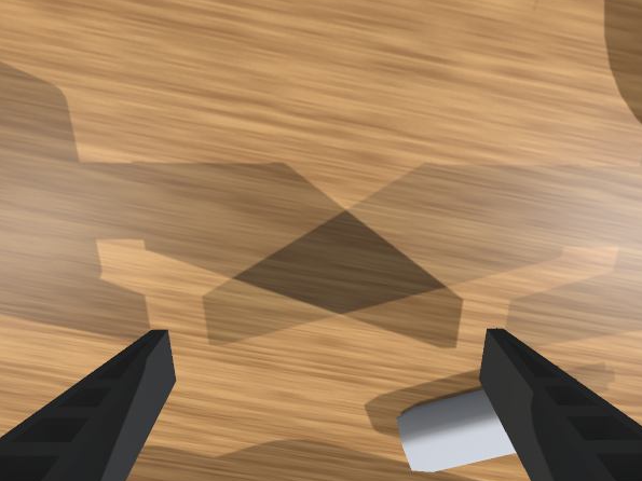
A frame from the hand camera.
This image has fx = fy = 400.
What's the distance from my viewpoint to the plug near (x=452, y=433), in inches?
4.6
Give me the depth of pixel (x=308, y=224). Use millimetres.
110
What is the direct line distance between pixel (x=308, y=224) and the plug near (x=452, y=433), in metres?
0.074
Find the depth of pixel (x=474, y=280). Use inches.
4.5
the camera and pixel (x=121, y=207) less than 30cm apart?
yes
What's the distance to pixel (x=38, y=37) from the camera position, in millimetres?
96
